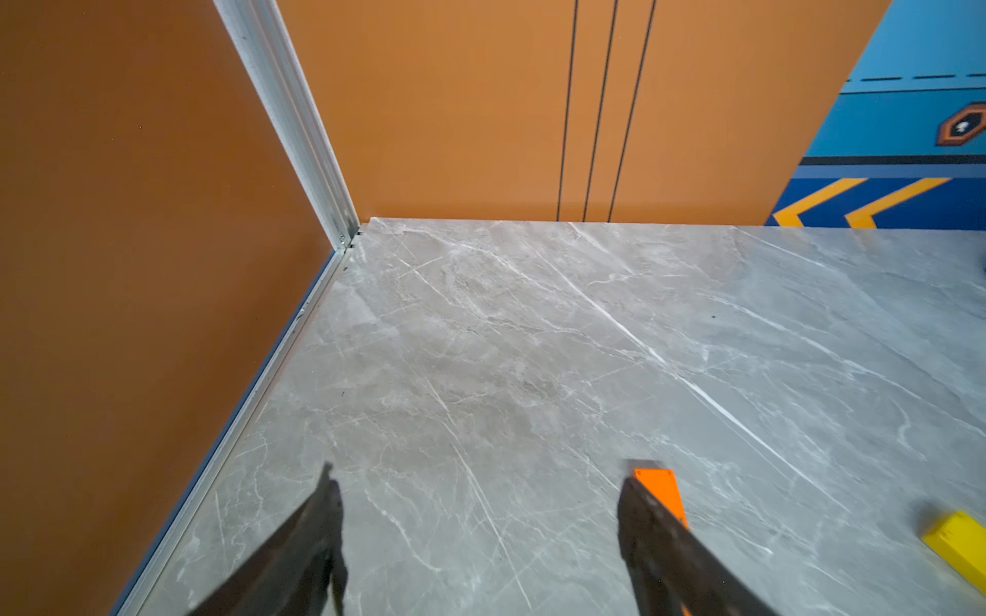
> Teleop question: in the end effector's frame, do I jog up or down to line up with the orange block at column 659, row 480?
down
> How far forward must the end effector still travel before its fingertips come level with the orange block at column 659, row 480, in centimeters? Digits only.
11.3
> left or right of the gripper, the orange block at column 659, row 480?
right
